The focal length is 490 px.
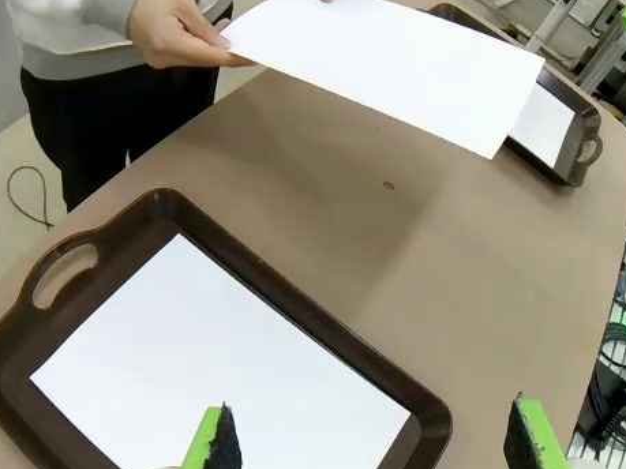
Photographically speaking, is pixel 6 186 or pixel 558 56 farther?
pixel 558 56

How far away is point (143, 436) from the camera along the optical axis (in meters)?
0.39

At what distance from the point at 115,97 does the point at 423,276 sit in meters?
0.52

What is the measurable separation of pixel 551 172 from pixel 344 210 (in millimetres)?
352

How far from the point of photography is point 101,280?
0.46m

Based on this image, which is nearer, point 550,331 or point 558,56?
point 550,331

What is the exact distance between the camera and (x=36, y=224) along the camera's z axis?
141.4cm

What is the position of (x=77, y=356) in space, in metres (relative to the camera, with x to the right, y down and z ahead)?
(-0.219, 0.108, 0.411)

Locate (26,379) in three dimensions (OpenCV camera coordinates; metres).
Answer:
(-0.265, 0.127, 0.387)

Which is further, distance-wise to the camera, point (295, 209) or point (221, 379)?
point (295, 209)

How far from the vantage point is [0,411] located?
1.156ft

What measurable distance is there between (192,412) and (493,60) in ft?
1.44

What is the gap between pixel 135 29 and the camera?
432mm

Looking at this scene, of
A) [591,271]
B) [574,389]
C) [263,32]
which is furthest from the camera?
[591,271]

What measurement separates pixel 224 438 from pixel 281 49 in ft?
1.35

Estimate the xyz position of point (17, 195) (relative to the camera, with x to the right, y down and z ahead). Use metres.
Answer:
(-0.991, -0.141, 1.446)

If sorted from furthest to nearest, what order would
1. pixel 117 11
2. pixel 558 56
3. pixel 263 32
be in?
pixel 558 56 → pixel 263 32 → pixel 117 11

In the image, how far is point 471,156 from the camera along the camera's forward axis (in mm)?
691

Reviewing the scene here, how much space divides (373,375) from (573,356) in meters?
0.28

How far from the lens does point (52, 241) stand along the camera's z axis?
18.34 inches

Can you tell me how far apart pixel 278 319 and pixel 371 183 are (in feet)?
0.74

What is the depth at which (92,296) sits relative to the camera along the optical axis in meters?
0.44

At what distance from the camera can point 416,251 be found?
573 mm
